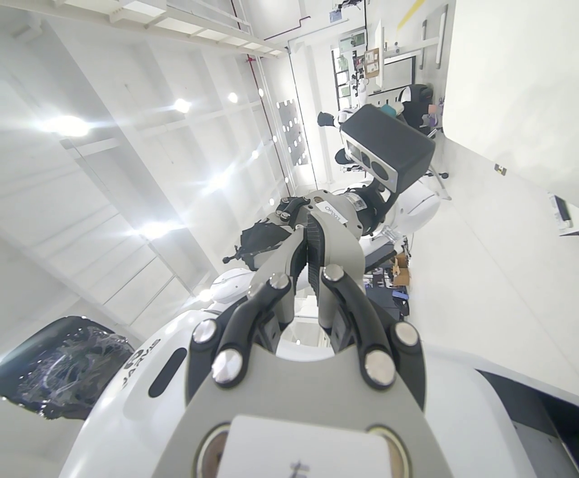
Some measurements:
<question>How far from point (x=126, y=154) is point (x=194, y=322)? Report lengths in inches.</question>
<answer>157.8 inches</answer>
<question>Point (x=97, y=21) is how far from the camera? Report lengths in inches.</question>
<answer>108.6 inches</answer>
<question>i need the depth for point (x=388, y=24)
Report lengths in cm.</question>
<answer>385.8 centimeters</answer>
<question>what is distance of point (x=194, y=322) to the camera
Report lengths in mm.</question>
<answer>407 millimeters</answer>
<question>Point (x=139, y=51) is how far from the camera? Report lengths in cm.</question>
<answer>320.9 centimeters</answer>
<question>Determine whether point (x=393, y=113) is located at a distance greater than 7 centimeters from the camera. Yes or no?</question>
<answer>yes</answer>
